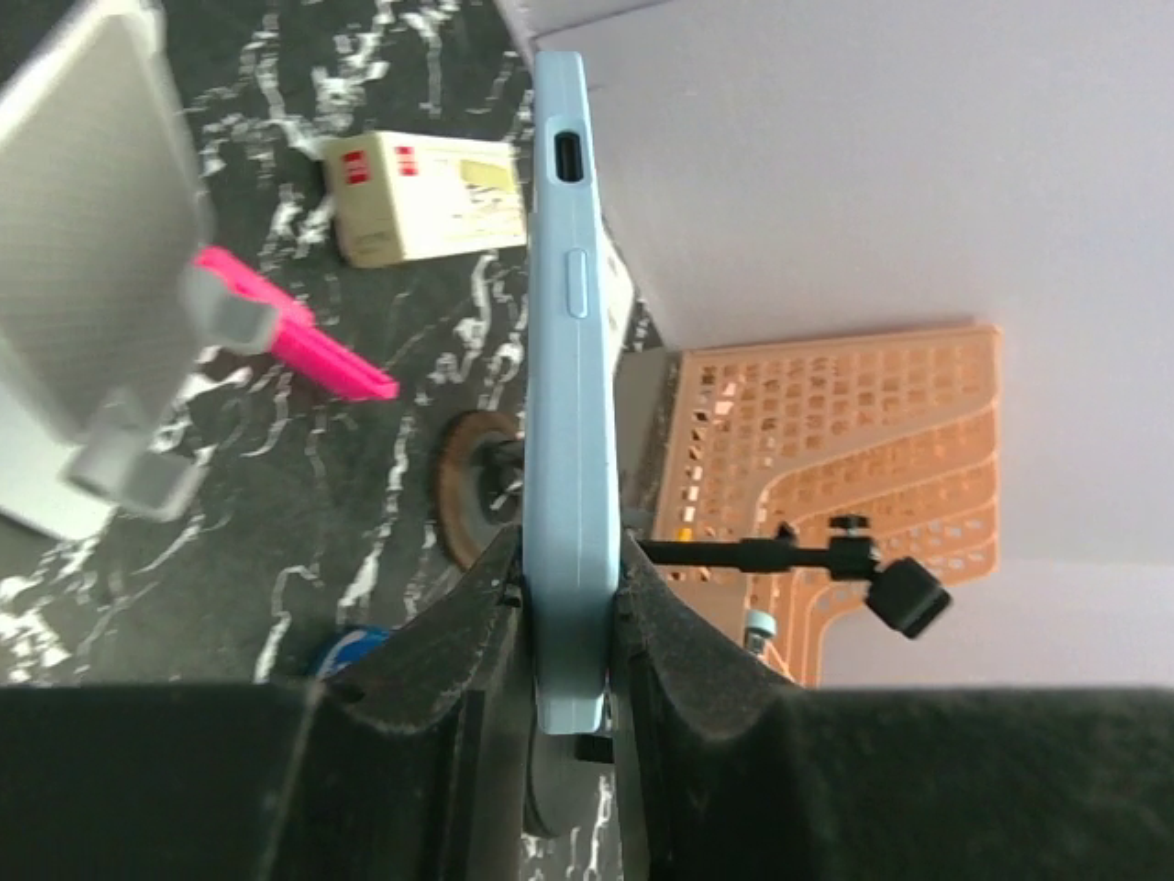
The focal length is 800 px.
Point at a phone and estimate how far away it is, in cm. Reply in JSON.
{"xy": [569, 408], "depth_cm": 12.3}
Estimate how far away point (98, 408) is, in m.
0.164
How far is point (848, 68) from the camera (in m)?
0.499
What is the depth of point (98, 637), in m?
0.251
